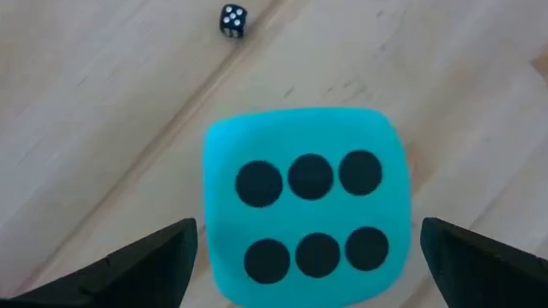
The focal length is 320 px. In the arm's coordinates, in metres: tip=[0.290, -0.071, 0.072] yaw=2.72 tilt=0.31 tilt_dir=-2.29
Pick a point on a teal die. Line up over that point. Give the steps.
Teal die: at (305, 222)
Going straight down, the gripper lands at: (308, 225)
Error right in the picture ≈ -0.001 m
Error up in the picture ≈ 0.001 m
Picture right, in the arm's axes = (cos(yaw), sin(yaw)) = (cos(2.72), sin(2.72)) = (-0.912, 0.409)
Picture up, in the arm's axes = (-sin(yaw), cos(yaw)) = (-0.409, -0.912)
Move = error right × picture right + error up × picture up = -0.001 × (-0.912, 0.409) + 0.001 × (-0.409, -0.912) = (0.001, -0.001) m
New position = tip + move = (0.290, -0.071) + (0.001, -0.001) = (0.291, -0.072) m
Distance to move = √(0.001² + (-0.001)²) = 0.001 m
Lined up already (within 0.02 m)? 0.001 < 0.02, so yes
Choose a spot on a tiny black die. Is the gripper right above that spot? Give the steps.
Tiny black die: at (231, 19)
Going straight down, the gripper lands at: (308, 225)
Error right in the picture ≈ -0.032 m
Error up in the picture ≈ 0.102 m
Picture right, in the arm's axes = (cos(yaw), sin(yaw)) = (cos(2.72), sin(2.72)) = (-0.912, 0.409)
Picture up, in the arm's axes = (-sin(yaw), cos(yaw)) = (-0.409, -0.912)
Move = error right × picture right + error up × picture up = -0.032 × (-0.912, 0.409) + 0.102 × (-0.409, -0.912) = (-0.013, -0.106) m
New position = tip + move = (0.290, -0.071) + (-0.013, -0.106) = (0.277, -0.177) m
Distance to move = √((-0.013)² + (-0.106)²) = 0.107 m
Lined up (within 0.02 m)? 0.107 ≥ 0.02, so no
